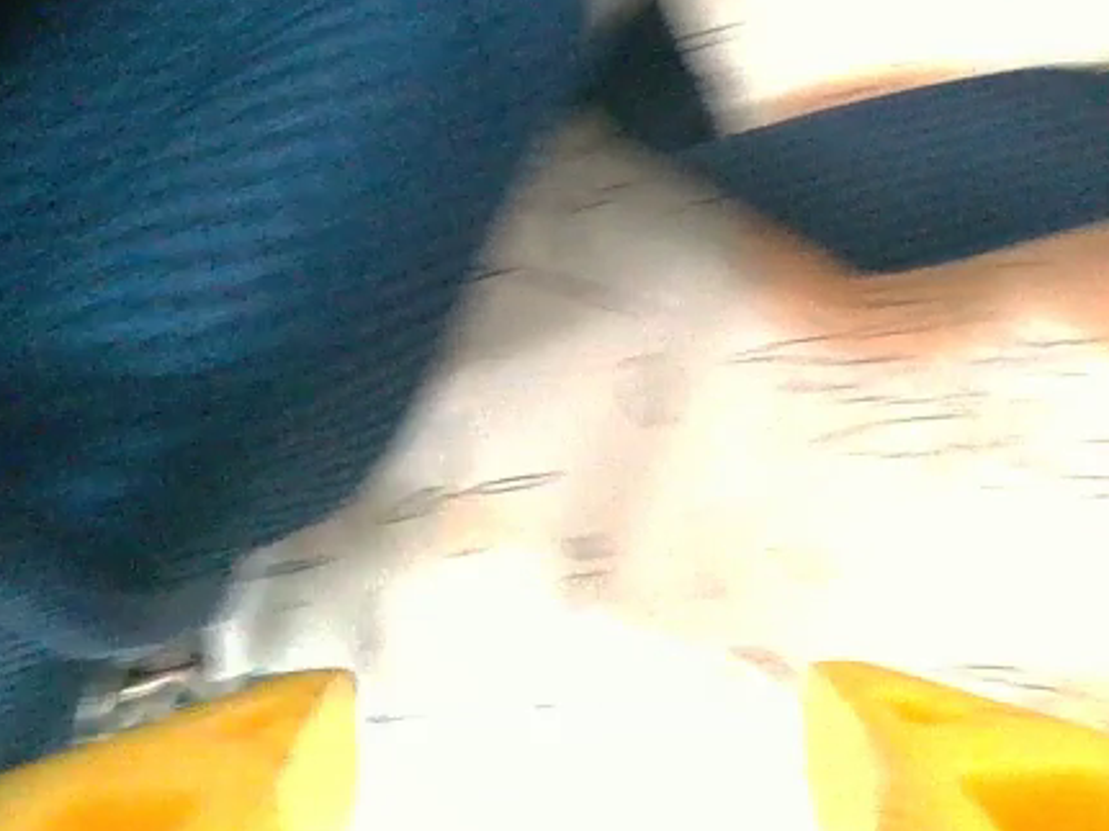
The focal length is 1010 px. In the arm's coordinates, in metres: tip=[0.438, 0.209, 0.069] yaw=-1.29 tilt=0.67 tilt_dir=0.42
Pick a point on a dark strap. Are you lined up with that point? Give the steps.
Dark strap: pixel (1025, 155)
Where the gripper would land if lowered vertically: (618, 659)
Gap right in the picture ≈ 0.060 m
Gap up in the picture ≈ 0.069 m
Picture right, in the arm's axes = (cos(yaw), sin(yaw)) = (cos(-1.29), sin(-1.29)) = (0.277, -0.961)
Picture up, in the arm's axes = (-sin(yaw), cos(yaw)) = (0.961, 0.277)
Move = gap right * picture right + gap up * picture up = 0.060 * (0.277, -0.961) + 0.069 * (0.961, 0.277) = (0.083, -0.039) m
Goal = tip + move = (0.438, 0.209) + (0.083, -0.039) = (0.521, 0.170) m
Distance to move = sqrt(0.083^2 + (-0.039)^2) = 0.092 m
Lined up (within 0.02 m)? 0.092 >= 0.02, so no
